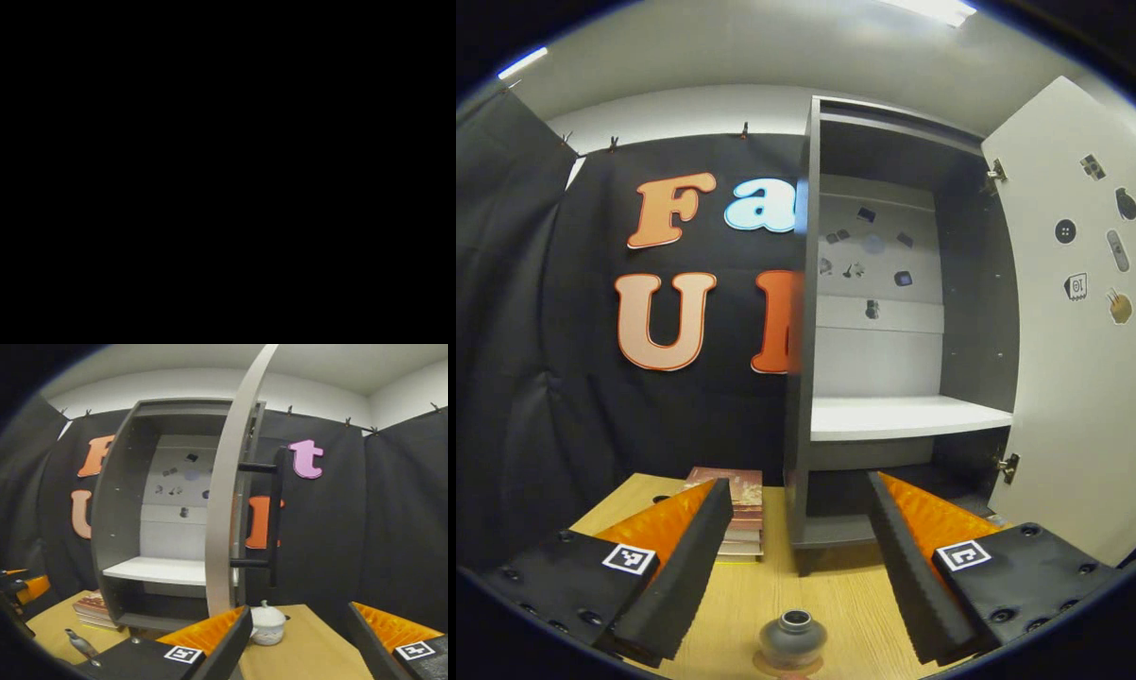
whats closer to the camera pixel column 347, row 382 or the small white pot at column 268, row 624 The small white pot at column 268, row 624
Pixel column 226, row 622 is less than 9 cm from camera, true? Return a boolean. False
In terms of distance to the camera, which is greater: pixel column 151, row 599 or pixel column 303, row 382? Pixel column 303, row 382
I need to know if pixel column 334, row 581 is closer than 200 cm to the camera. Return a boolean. True
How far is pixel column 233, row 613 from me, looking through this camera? 12.9 cm
